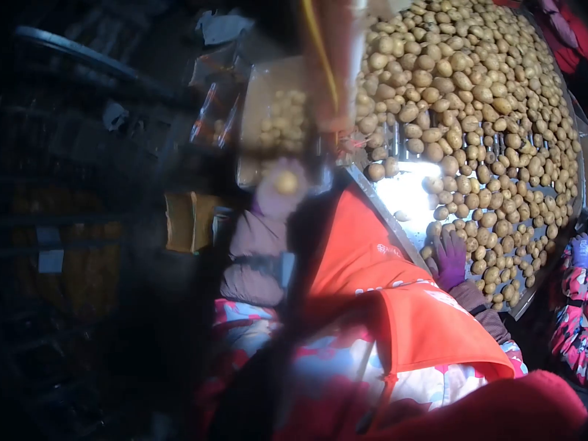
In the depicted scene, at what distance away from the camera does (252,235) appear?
0.414 m

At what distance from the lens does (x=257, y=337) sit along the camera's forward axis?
0.874 ft

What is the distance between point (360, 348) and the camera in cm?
18.6

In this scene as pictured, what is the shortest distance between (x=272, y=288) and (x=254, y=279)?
3.9 centimetres

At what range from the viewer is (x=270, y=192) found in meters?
0.459

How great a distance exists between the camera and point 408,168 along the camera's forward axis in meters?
0.531

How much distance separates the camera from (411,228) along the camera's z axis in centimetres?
54.1

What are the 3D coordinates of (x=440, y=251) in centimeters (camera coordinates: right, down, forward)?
(35.4, 7.4, 46.2)

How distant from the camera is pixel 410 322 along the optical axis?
18.2 cm

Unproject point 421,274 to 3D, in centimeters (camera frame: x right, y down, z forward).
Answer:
(26.5, 11.1, 40.8)

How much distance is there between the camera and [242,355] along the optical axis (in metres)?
0.223

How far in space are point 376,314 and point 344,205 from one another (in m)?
0.398

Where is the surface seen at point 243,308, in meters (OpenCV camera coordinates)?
(-0.085, 0.148, 0.355)

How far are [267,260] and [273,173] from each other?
17.7 cm

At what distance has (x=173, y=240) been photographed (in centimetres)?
88.7
